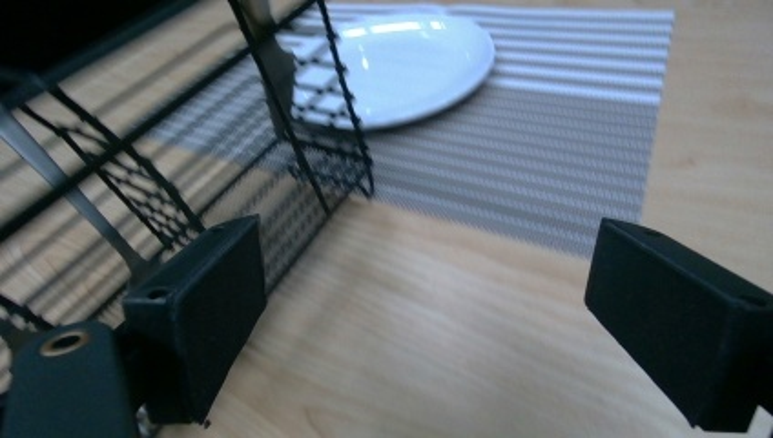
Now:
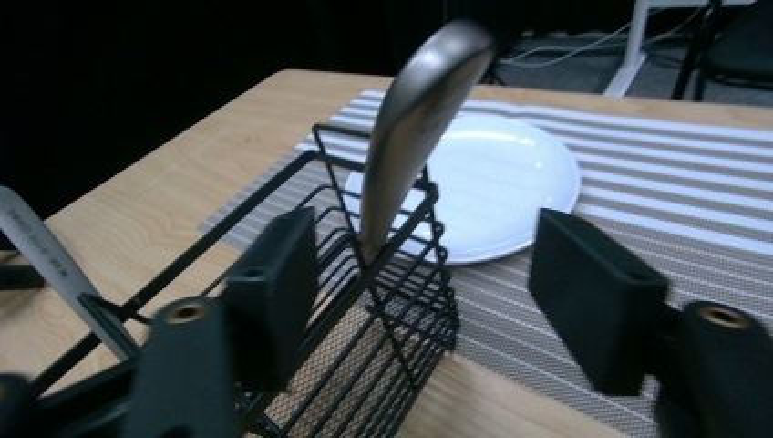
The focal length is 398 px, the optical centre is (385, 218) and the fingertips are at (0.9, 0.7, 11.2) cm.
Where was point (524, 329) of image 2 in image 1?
[436, 175]
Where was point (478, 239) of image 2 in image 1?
[395, 109]
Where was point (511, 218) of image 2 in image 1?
[427, 91]
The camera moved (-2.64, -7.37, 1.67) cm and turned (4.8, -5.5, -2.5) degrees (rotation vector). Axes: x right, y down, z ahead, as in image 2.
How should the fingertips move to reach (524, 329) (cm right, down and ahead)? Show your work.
In image 1: (436, 175)
Lens distortion: small
Without the rotation = (436, 175) rotated by (-4.8, 5.5, 2.5) degrees = (476, 211)
Parallax in y = 211 − 329 = -118 px
Pixels from centre = 211 − 218 = -7 px
Depth = (focal length × move down − pixels from centre × move ahead) ÷ parallax = (398 × (-7.37) − (-7) × 1.67) ÷ (-118) = (-2933.26 − (-11.69)) ÷ (-118) = -2921.57 ÷ (-118) = 24.8 cm
Right of the camera = (x − centre x) × depth ÷ focal length = (524 − 385) × 24.8 ÷ 398 = 8.7 cm
Down from the camera = (y − centre y) × depth ÷ focal length = (329 − 218) × 24.8 ÷ 398 = 6.9 cm
From the fingertips = (right, down, depth) − fingertips = (8.7, 6.9, 24.8) − (0.9, 0.7, 11.2) = (7.8, 6.2, 13.6) cm
If I closed now, would that point be between the fingertips? no
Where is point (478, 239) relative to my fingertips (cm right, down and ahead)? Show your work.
In image 1: (395, 109)
Lens distortion: small
Without the rotation = (395, 109) rotated by (-4.8, 5.5, 2.5) degrees = (437, 145)
Parallax in y = 145 − 239 = -94 px
Pixels from centre = 145 − 218 = -73 px
Depth = (focal length × move down − pixels from centre × move ahead) ÷ parallax = (398 × (-7.37) − (-73) × 1.67) ÷ (-94) = (-2933.26 − (-121.91)) ÷ (-94) = -2811.35 ÷ (-94) = 29.9 cm
Right of the camera = (x − centre x) × depth ÷ focal length = (478 − 385) × 29.9 ÷ 398 = 7.0 cm
Down from the camera = (y − centre y) × depth ÷ focal length = (239 − 218) × 29.9 ÷ 398 = 1.6 cm
From the fingertips = (right, down, depth) − fingertips = (7.0, 1.6, 29.9) − (0.9, 0.7, 11.2) = (6.1, 0.9, 18.7) cm
If I closed now, would that point be between the fingertips? no
